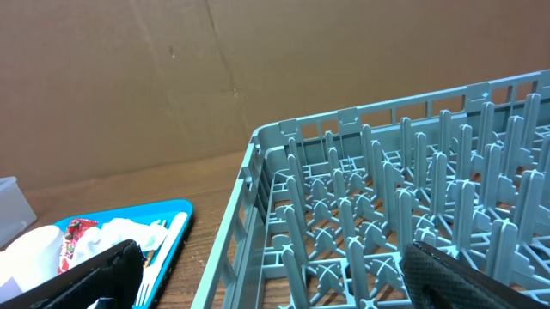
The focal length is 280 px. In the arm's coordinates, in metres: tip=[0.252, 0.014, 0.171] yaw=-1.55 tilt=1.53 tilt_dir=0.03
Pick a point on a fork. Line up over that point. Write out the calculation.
Fork: at (151, 270)
Where the gripper would land: below the image
Gap right in the image ≈ -0.199 m
Gap up in the image ≈ 0.177 m
Image right, in the arm's axes = (cos(yaw), sin(yaw)) = (cos(-1.55), sin(-1.55)) = (0.021, -1.000)
Image up, in the arm's axes = (-sin(yaw), cos(yaw)) = (1.000, 0.021)
Move = gap right × image right + gap up × image up = -0.199 × (0.021, -1.000) + 0.177 × (1.000, 0.021) = (0.173, 0.203) m
Goal = tip + move = (0.252, 0.014) + (0.173, 0.203) = (0.425, 0.217) m
Length of the move = √(0.173² + 0.203²) = 0.267 m
Lined up before moving (within 0.02 m)? 0.267 ≥ 0.02, so no
